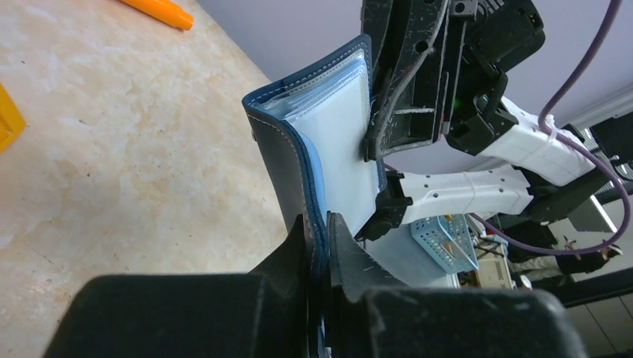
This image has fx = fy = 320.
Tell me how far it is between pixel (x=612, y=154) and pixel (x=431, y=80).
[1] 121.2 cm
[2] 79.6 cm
[2] 79.6 cm
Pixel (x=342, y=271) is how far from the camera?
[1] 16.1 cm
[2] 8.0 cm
[2] 8.0 cm
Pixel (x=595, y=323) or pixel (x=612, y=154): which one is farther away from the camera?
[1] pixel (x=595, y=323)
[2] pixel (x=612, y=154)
[1] pixel (x=595, y=323)
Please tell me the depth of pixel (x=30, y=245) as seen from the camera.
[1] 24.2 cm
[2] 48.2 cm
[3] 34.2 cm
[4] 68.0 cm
[1] 24.2 cm
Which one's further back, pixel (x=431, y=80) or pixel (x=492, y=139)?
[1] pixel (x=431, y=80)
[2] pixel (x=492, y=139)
[2] pixel (x=492, y=139)
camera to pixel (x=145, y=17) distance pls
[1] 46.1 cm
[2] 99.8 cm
[1] 46.1 cm
